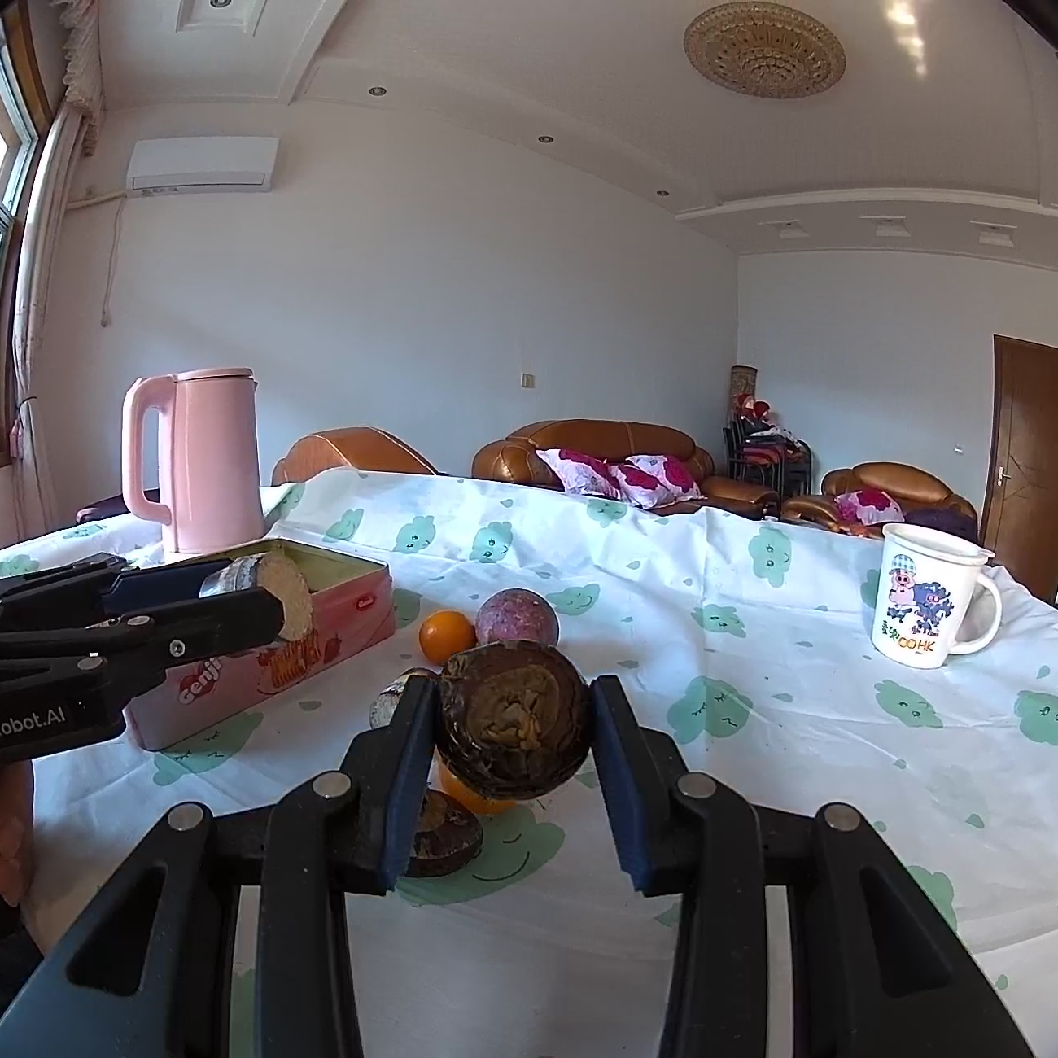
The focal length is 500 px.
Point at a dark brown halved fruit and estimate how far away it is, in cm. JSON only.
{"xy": [512, 717], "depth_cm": 10.2}
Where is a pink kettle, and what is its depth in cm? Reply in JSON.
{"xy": [201, 456], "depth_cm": 48.7}
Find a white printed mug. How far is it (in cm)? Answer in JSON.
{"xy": [927, 603], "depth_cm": 27.4}
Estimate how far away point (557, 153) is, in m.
2.619
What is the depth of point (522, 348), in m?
2.999
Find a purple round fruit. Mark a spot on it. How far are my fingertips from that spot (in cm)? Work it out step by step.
Where the fingertips would meet: pixel (513, 698), depth ~ 12.9 cm
Purple round fruit: pixel (516, 619), depth ~ 28.3 cm
Ahead = object depth - fingertip depth = 28.3 - 12.9 = 15.4 cm
Right of the fingertips ~ 0.3 cm
Down from the fingertips ~ -0.3 cm
Distance = sqrt(ahead**2 + right**2 + down**2) = sqrt(15.4**2 + 0.3**2 + (-0.3)**2) = 15.4 cm
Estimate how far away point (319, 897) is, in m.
0.052
